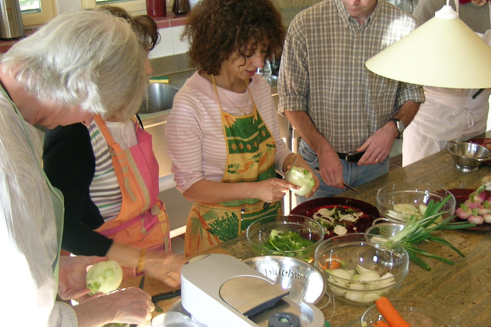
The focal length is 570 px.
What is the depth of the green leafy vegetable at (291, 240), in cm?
183.6
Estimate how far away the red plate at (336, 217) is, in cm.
211.9
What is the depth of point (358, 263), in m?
1.730
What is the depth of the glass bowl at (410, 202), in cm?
222.5
